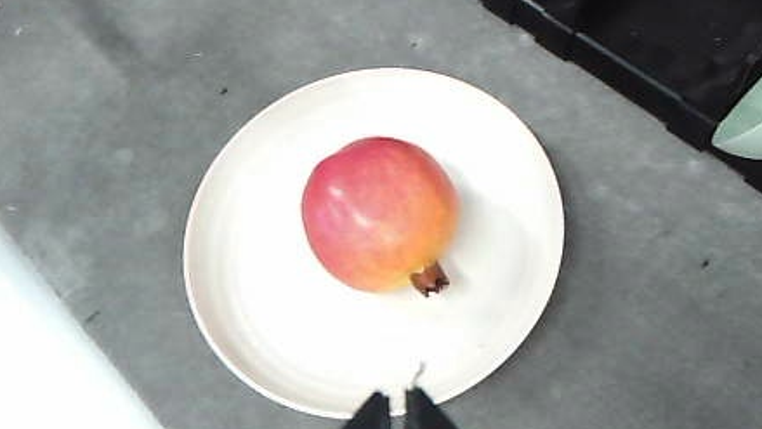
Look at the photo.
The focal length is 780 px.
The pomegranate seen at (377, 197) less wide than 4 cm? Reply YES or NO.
NO
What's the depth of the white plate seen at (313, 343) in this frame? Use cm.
About 40.9 cm
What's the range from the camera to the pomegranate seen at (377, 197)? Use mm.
About 373 mm
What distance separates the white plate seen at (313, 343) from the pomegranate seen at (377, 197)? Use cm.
About 9.0 cm
